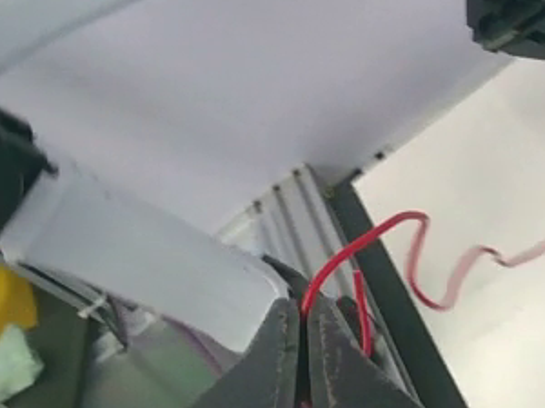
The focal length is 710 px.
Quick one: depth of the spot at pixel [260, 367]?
Looks like 10.3 cm.

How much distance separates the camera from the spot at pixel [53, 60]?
About 69.0 cm from the camera.

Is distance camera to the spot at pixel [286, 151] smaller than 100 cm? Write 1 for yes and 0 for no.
1

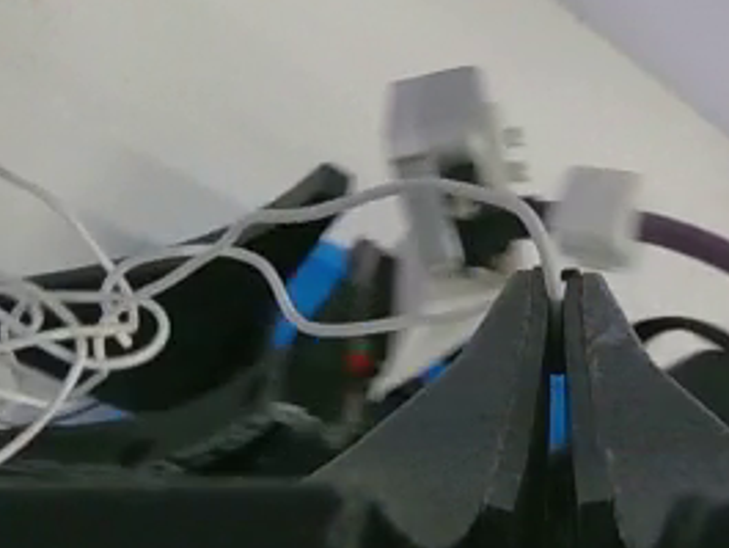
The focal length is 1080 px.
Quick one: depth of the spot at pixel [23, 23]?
Looks like 56.1 cm.

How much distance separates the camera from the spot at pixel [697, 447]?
About 8.2 cm from the camera.

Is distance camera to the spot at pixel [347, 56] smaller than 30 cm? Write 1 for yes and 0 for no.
0

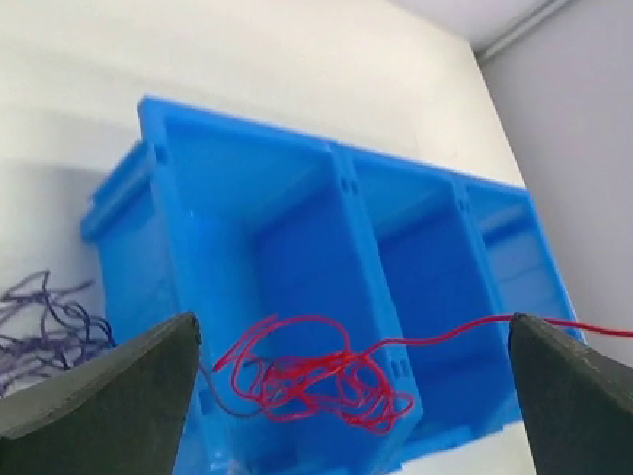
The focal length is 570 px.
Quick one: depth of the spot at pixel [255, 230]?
Looks like 47.4 cm.

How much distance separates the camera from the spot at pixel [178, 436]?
About 13.3 cm from the camera.

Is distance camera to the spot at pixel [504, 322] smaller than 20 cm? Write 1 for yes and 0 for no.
0

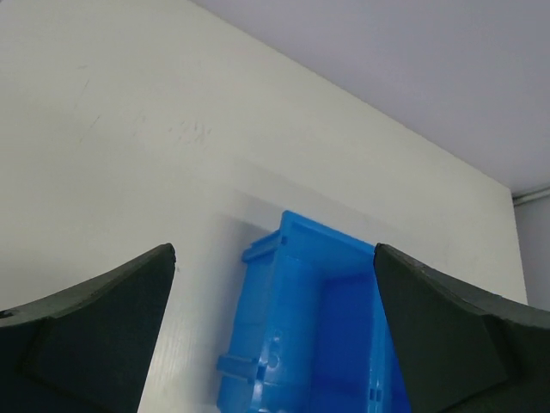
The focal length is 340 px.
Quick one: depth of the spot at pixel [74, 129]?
Looks like 40.3 cm.

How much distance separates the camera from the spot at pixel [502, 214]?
About 84.5 cm from the camera.

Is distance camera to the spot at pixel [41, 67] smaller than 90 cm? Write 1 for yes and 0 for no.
1

